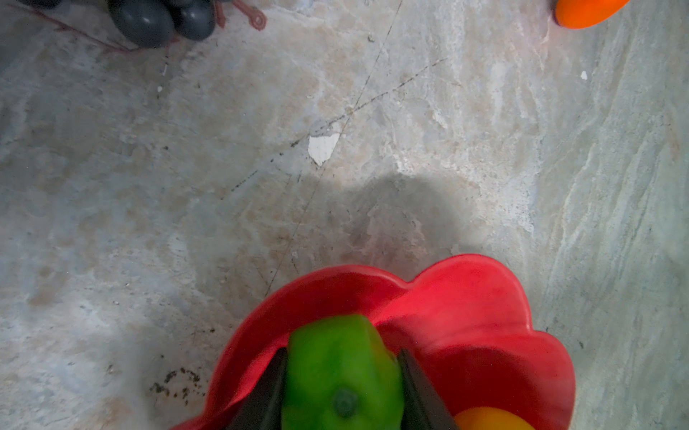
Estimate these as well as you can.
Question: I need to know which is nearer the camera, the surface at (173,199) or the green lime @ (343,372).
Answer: The green lime @ (343,372)

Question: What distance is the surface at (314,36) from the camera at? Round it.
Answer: 5 inches

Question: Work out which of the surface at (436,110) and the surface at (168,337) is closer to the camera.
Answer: The surface at (168,337)

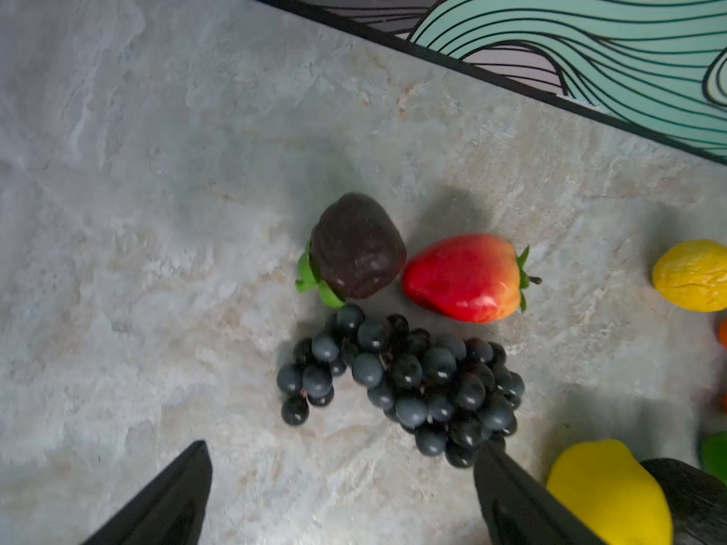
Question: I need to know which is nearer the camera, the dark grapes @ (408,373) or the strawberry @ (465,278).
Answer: The dark grapes

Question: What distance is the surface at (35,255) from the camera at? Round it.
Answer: 7 inches

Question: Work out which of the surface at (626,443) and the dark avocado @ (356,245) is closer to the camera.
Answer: The dark avocado @ (356,245)

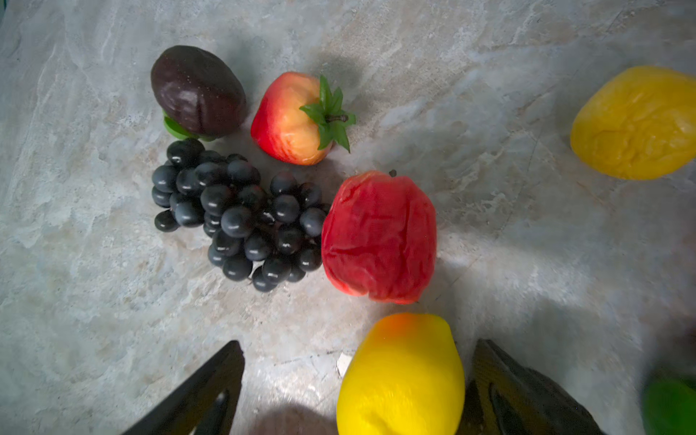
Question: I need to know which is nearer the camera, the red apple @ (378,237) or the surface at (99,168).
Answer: The red apple @ (378,237)

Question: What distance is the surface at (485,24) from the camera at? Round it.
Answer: 7 inches

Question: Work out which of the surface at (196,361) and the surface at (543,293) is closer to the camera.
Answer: The surface at (543,293)

